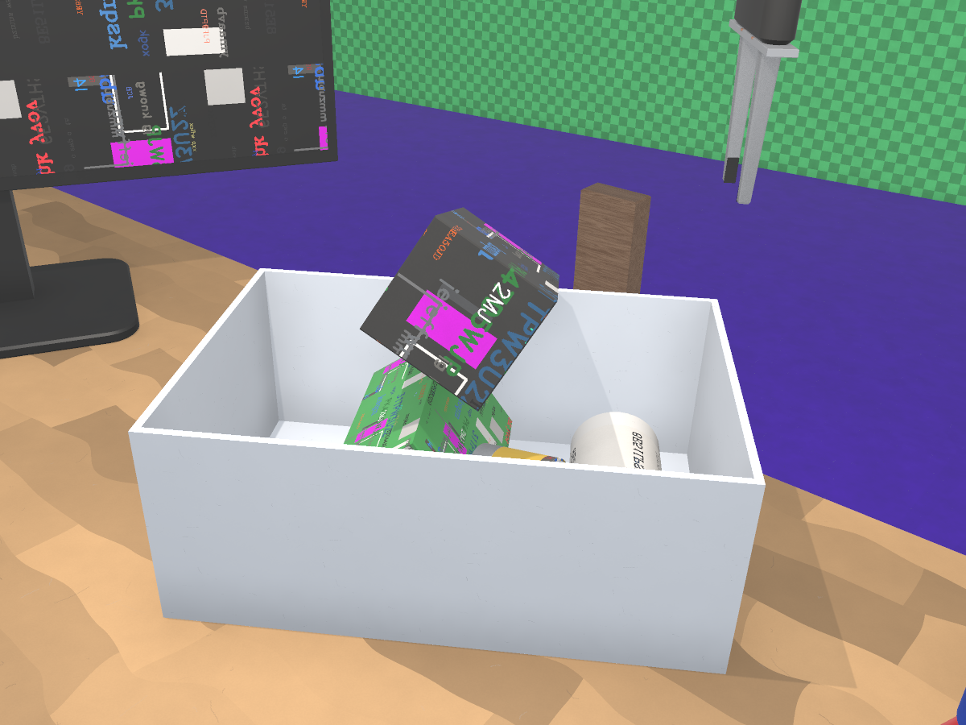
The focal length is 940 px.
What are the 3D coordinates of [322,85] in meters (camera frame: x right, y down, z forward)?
(-0.141, -0.244, 0.824)

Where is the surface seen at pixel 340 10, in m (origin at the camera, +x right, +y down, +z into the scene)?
(-0.710, -1.749, 4.643)

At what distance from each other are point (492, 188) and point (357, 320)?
2.980m

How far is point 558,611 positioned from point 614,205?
2.025 meters

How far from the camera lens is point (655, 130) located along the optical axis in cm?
402.3

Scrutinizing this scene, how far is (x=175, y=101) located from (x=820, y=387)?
1.867 metres

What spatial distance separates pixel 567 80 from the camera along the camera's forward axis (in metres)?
4.146

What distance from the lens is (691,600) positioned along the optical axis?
46.0cm

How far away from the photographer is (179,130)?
0.796m

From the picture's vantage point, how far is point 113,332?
0.774 meters

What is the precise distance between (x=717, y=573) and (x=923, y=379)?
6.958 ft

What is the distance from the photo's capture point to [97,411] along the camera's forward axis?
2.249 feet

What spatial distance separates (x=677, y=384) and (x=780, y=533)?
0.379 ft

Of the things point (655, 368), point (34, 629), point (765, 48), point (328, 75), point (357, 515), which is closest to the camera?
point (357, 515)

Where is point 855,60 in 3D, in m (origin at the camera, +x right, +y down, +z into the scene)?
(1.393, -1.131, 3.497)

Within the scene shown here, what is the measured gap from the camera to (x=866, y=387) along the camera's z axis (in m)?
2.282

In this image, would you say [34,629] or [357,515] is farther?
[34,629]

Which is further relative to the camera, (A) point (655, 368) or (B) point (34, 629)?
(A) point (655, 368)

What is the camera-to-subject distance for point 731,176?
81.0cm

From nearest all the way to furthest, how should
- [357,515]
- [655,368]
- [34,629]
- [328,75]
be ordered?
[357,515], [34,629], [655,368], [328,75]

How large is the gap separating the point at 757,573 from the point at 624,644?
0.115 metres

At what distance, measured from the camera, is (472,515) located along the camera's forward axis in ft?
1.476
